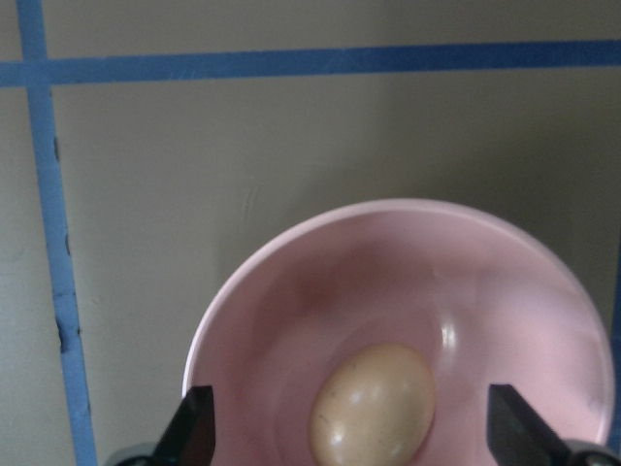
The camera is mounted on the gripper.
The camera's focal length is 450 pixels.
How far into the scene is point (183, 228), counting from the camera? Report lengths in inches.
about 7.3in
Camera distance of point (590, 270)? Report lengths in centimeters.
about 18.6cm
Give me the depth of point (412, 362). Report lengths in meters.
about 0.172m
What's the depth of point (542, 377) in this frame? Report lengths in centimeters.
about 16.0cm
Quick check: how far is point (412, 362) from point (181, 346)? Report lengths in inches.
about 3.9in
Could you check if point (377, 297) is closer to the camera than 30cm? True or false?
true
